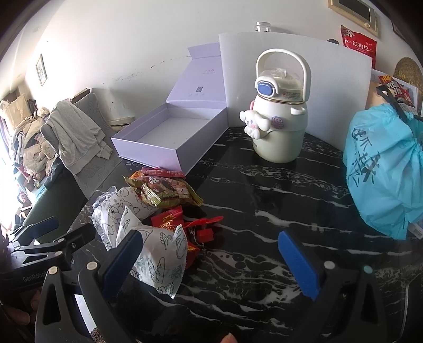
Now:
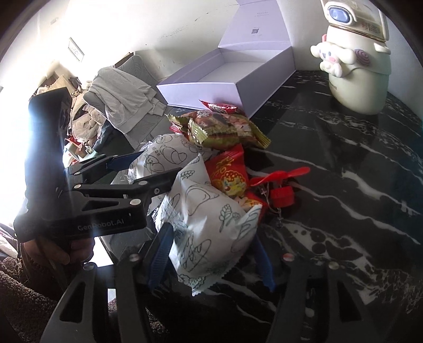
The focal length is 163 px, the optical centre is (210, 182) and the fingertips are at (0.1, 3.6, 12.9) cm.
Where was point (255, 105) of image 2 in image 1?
[190, 164]
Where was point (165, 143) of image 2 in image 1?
[123, 198]
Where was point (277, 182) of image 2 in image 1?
[203, 225]
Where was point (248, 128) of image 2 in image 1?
[186, 190]
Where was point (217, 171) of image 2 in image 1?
[163, 224]
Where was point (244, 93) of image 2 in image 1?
[182, 156]
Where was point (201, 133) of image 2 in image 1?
[155, 197]
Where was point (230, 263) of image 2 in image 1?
[178, 278]
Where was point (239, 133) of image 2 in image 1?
[180, 196]
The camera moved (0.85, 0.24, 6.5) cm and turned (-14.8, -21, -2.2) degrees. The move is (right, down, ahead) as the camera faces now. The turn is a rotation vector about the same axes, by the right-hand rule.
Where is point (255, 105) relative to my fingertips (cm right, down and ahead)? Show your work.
Same point in image 1: (190, 164)
Lens distortion: too large to triangulate
Estimated depth ≈ 20.4 cm
Right of the camera ≈ 6.4 cm
Down from the camera ≈ -10.8 cm
From the fingertips = (right, down, depth) - fingertips = (6.4, -10.8, 20.4) - (0.1, 3.6, 12.9) = (6.3, -14.4, 7.5) cm
Between the fingers? no
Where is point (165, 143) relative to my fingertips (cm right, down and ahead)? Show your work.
Same point in image 1: (123, 198)
Lens distortion: too large to triangulate
Estimated depth ≈ 16.7 cm
Right of the camera ≈ -4.8 cm
Down from the camera ≈ -4.2 cm
From the fingertips = (right, down, depth) - fingertips = (-4.8, -4.2, 16.7) - (0.1, 3.6, 12.9) = (-4.9, -7.8, 3.8) cm
Between the fingers? no
